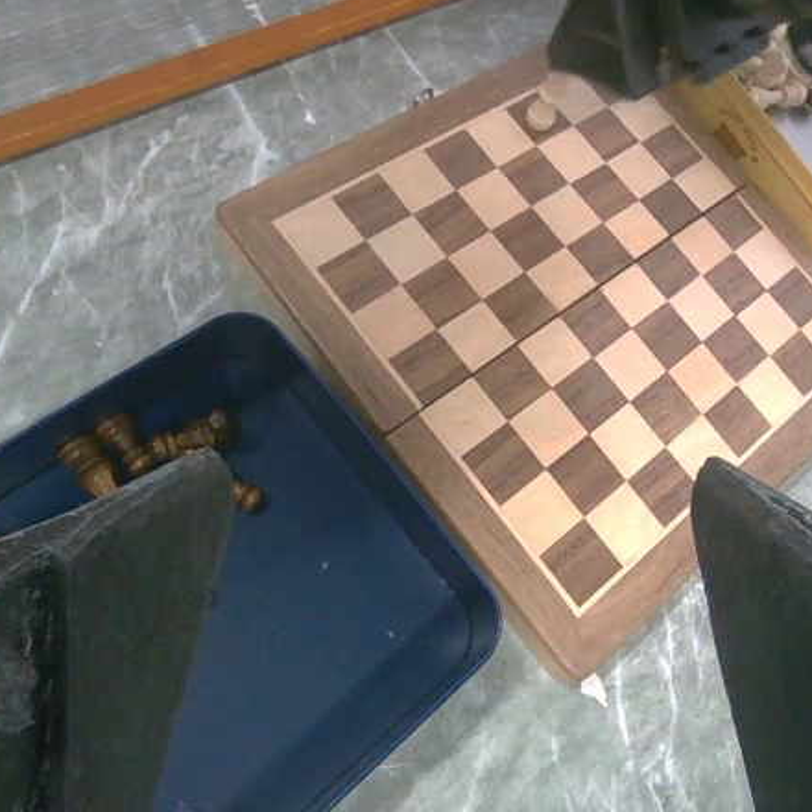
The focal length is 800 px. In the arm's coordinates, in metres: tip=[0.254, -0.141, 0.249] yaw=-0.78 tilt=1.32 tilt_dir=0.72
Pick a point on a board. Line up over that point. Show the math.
Board: pixel (576, 322)
Where the gripper would land: (332, 617)
Gap right in the picture ≈ 0.112 m
Gap up in the picture ≈ 0.156 m
Picture right, in the arm's axes = (cos(yaw), sin(yaw)) = (cos(-0.78), sin(-0.78)) = (0.711, -0.703)
Picture up, in the arm's axes = (-sin(yaw), cos(yaw)) = (0.703, 0.711)
Move = gap right * picture right + gap up * picture up = 0.112 * (0.711, -0.703) + 0.156 * (0.703, 0.711) = (0.189, 0.032) m
Goal = tip + move = (0.254, -0.141) + (0.189, 0.032) = (0.443, -0.109) m
Length of the move = sqrt(0.189^2 + 0.032^2) = 0.192 m
Lined up already (within 0.02 m)? 0.192 >= 0.02, so no
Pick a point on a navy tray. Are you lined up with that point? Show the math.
Navy tray: pixel (353, 622)
Where the gripper would land: (332, 617)
Gap right in the picture ≈ 0.009 m
Gap up in the picture ≈ -0.001 m
Picture right, in the arm's axes = (cos(yaw), sin(yaw)) = (cos(-0.78), sin(-0.78)) = (0.711, -0.703)
Picture up, in the arm's axes = (-sin(yaw), cos(yaw)) = (0.703, 0.711)
Move = gap right * picture right + gap up * picture up = 0.009 * (0.711, -0.703) + (-0.001) * (0.703, 0.711) = (0.006, -0.007) m
Goal = tip + move = (0.254, -0.141) + (0.006, -0.007) = (0.260, -0.148) m
Length of the move = sqrt(0.006^2 + (-0.007)^2) = 0.009 m
Lined up (within 0.02 m)? 0.009 < 0.02, so yes
